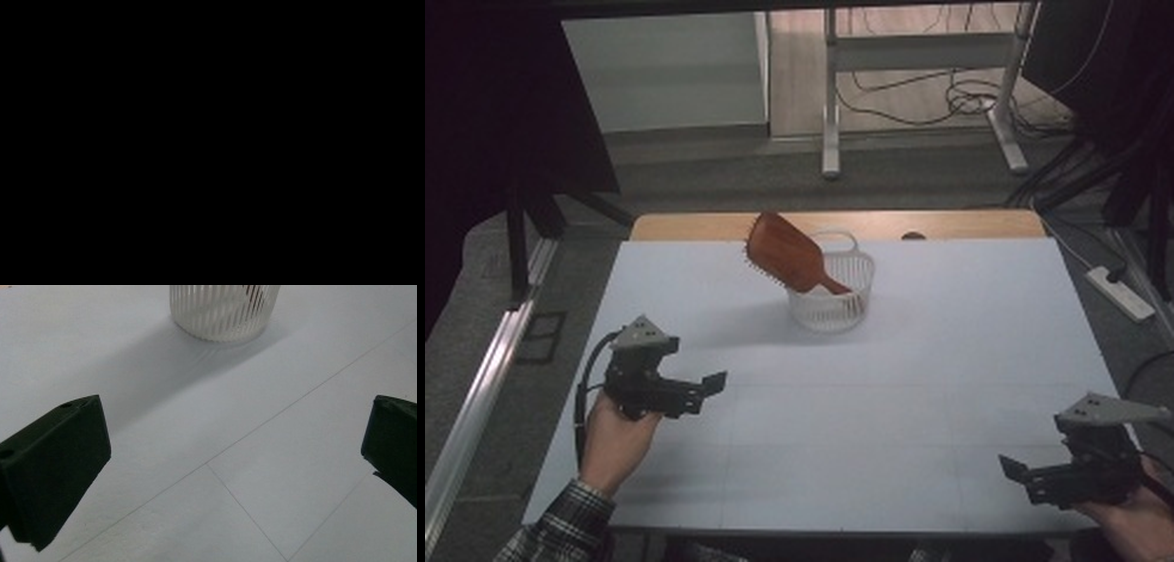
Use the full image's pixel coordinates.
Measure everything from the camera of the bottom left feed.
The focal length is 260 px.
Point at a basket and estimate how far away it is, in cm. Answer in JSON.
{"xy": [224, 312], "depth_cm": 25.5}
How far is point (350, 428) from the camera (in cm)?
25.4
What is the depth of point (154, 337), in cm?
28.2
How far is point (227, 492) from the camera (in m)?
0.201
